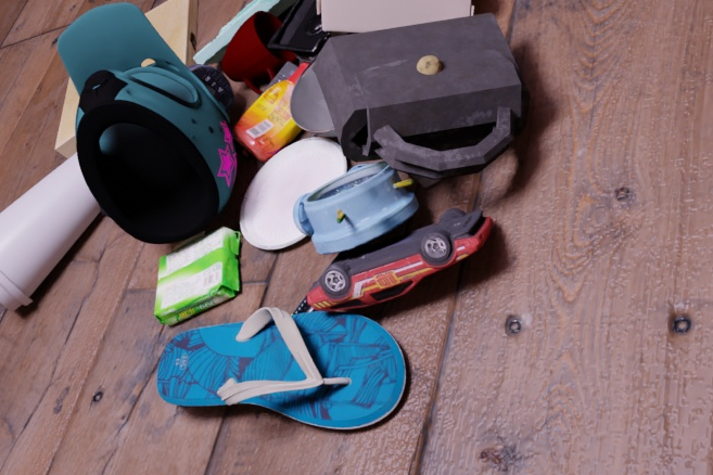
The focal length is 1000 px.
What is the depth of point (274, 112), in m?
1.24
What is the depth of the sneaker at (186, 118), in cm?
139.8
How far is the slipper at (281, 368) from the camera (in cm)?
98.6
